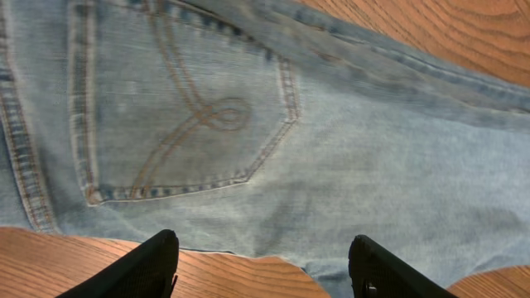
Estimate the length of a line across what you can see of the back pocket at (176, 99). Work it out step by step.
True size ≈ 16.6 cm
Edge pixels: (70, 103), (295, 96)
Size in the image = √((295 − 70)² + (103 − 96)²) = 225 px
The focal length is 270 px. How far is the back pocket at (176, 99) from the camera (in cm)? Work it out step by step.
Distance = focal length × true size / size in the image = 270 × 16.6 / 225 = 19.9 cm
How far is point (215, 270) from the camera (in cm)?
25.8
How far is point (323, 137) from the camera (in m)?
0.232
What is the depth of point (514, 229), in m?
0.303
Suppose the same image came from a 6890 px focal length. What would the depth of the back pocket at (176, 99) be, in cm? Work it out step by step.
Distance = focal length × true size / size in the image = 6890 × 16.6 / 225 = 508.3 cm
